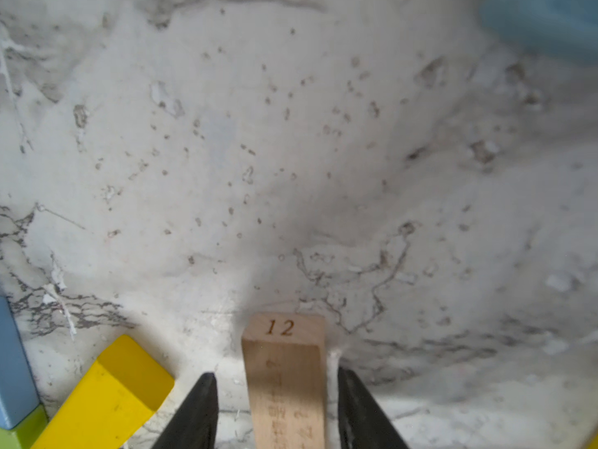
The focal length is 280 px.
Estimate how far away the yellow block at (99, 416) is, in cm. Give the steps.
True span ≈ 2.8 cm
Edge pixels: (72, 391), (125, 440)
Span in the image = sqrt((125 - 72)^2 + (440 - 391)^2) = 72 px
Depth = focal length * true span / span in the image = 280 * 2.8 / 72 = 10.9 cm
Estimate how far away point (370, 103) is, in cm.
7.0
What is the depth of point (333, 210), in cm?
8.0
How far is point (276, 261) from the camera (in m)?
0.090
